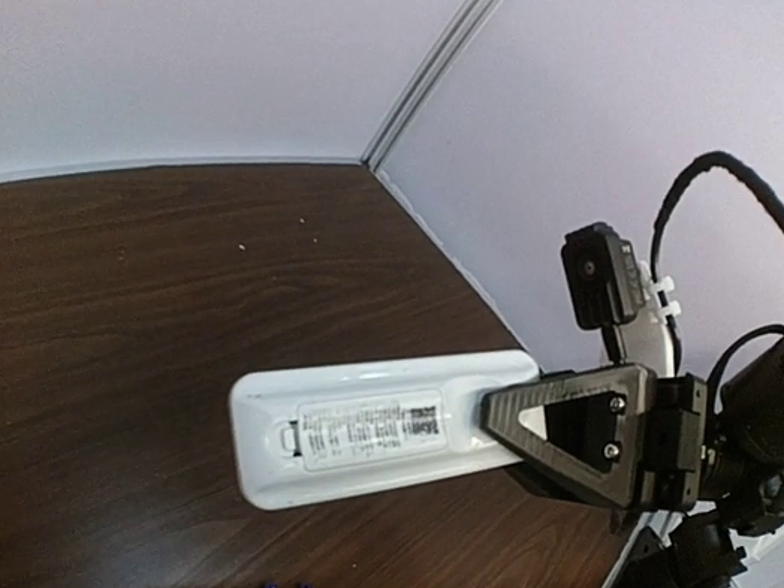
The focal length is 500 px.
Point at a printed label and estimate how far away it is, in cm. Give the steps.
Pixel: (346, 433)
Edges: (366, 398), (376, 461)
Size in pixels = sqrt((376 - 366)**2 + (461 - 398)**2) = 64 px
Physical size ~ 2.3 cm
Depth = focal length * physical size / size in pixels = 500 * 2.3 / 64 = 18.0 cm
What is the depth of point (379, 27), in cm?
59.8
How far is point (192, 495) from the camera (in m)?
0.33
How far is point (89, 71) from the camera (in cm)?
37.5
